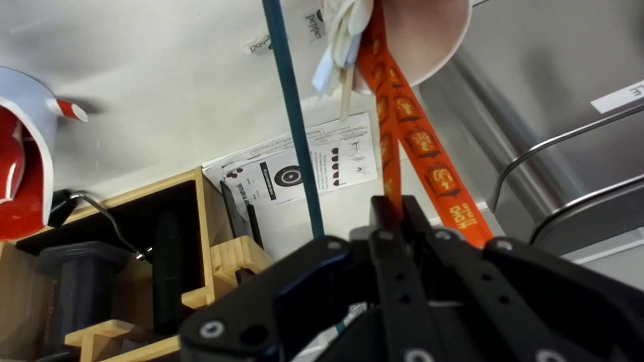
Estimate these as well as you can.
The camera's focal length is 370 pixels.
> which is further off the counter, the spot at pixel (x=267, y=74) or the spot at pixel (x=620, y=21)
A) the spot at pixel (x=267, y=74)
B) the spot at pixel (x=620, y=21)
B
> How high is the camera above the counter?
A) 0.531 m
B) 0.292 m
B
